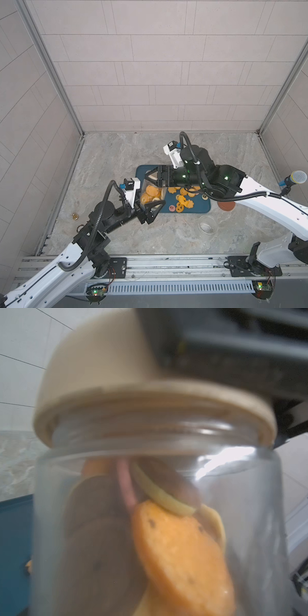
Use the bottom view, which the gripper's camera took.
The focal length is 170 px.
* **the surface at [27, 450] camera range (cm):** 51.2
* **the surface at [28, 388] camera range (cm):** 54.7
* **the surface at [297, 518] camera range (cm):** 35.4
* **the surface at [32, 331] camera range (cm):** 48.8
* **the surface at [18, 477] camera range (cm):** 42.0
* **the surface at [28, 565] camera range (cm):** 28.2
